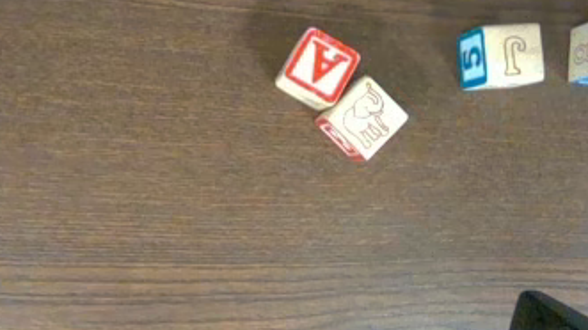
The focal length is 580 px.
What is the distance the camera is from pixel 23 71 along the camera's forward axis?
0.29 metres

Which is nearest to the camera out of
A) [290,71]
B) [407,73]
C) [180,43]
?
[290,71]

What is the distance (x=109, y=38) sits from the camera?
0.982 ft

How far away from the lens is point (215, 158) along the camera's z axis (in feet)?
1.01

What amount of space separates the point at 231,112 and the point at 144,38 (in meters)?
0.06

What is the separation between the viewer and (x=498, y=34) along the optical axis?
0.993 feet

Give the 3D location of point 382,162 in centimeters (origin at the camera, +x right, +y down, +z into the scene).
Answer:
(4.7, -0.2, 32.4)

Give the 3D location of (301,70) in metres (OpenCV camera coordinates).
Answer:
(0.003, -0.047, 0.286)

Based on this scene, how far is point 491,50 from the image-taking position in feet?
0.99

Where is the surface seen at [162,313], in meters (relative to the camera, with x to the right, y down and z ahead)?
(-0.070, 0.078, 0.303)

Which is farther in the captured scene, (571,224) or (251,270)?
(571,224)

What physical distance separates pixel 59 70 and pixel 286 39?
0.12 meters

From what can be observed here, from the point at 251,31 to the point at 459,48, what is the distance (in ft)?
0.38

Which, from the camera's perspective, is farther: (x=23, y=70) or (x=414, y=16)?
(x=414, y=16)

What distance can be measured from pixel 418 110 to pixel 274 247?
0.11 metres

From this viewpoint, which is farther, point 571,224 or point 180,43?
point 571,224

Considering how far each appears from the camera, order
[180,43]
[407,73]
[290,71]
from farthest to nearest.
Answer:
[407,73] > [180,43] > [290,71]

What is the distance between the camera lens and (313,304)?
12.46 inches

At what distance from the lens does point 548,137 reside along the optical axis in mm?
340

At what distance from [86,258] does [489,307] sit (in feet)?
0.72

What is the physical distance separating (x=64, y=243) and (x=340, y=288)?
0.15 m

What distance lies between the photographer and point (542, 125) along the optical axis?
1.115ft

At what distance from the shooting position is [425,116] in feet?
1.08
